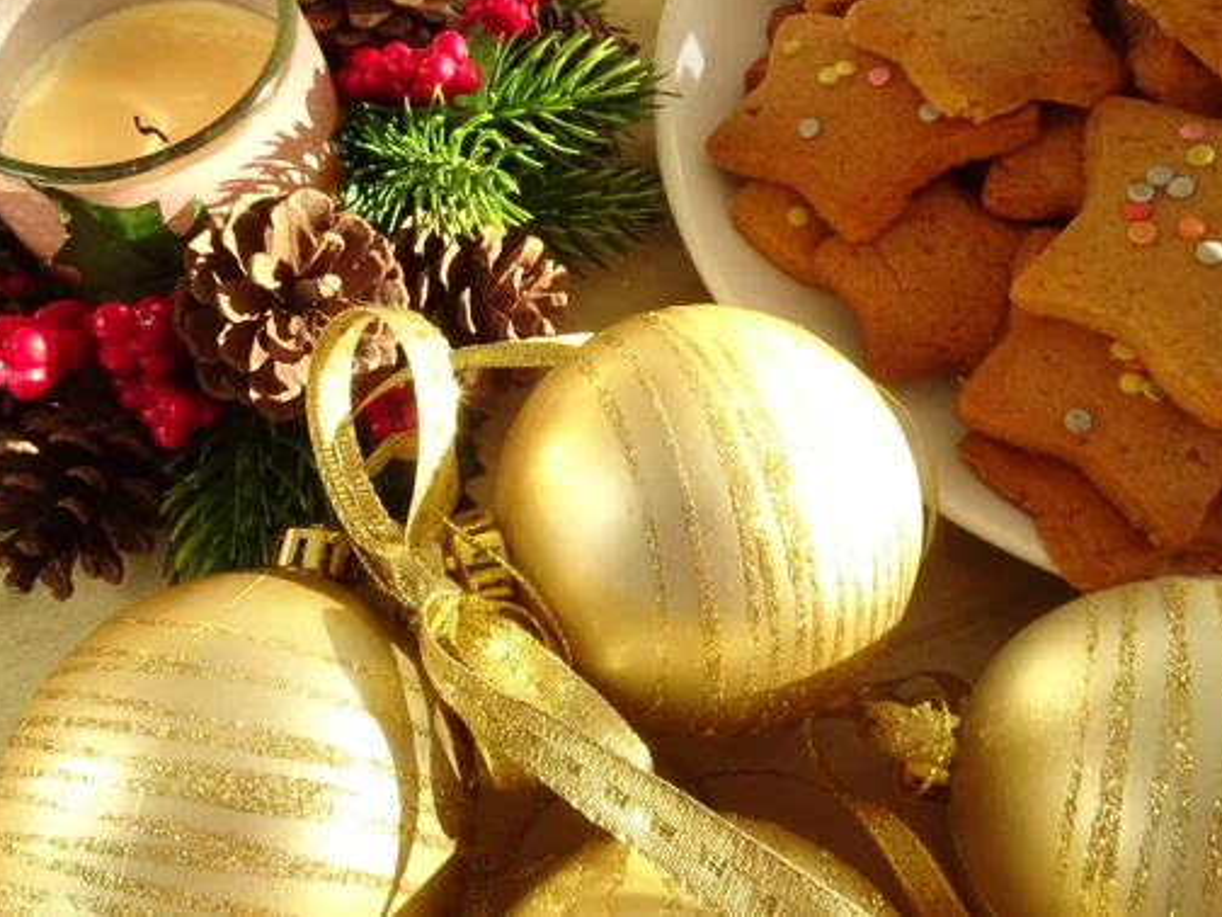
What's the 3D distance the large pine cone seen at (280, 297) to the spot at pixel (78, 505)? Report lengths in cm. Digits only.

5.6

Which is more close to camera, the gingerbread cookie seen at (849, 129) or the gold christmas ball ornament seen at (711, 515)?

gold christmas ball ornament

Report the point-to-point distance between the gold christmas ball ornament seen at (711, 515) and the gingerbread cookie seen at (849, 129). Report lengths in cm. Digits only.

12.0

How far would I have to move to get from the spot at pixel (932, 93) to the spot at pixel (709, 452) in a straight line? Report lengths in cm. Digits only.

11.6

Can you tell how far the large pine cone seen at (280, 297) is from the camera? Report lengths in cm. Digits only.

34.4

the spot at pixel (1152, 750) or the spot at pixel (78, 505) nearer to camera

spot at pixel (1152, 750)

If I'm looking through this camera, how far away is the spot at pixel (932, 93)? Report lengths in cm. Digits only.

39.2

